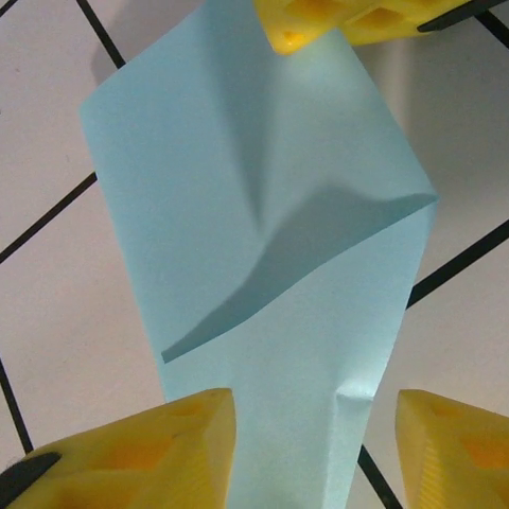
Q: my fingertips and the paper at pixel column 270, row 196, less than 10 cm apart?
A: yep
